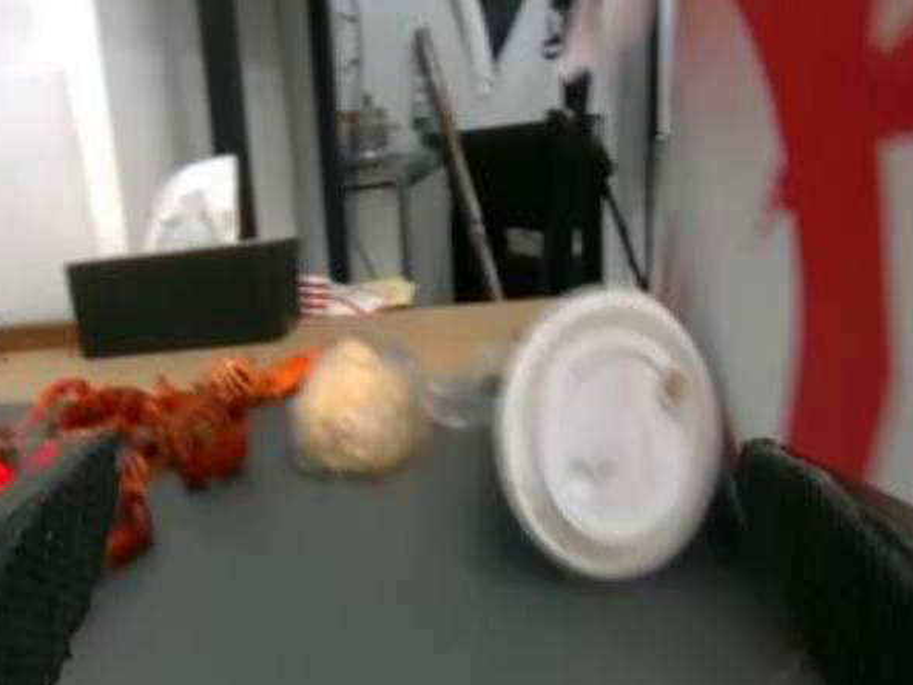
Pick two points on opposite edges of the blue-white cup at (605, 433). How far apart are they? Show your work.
Real size ≈ 9.0 cm
Opposite edges: (493, 439), (722, 427)
Size in pixels = √((722 − 493)² + (439 − 427)²) = 229 px
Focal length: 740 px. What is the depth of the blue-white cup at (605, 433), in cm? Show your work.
Depth = focal length × real size ÷ size in pixels = 740 × 9.0 ÷ 229 = 29.1 cm
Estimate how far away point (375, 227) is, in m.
1.845
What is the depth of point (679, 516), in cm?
29.2
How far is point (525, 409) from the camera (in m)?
0.300
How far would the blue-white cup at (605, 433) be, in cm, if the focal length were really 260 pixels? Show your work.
Depth = focal length × real size ÷ size in pixels = 260 × 9.0 ÷ 229 = 10.2 cm
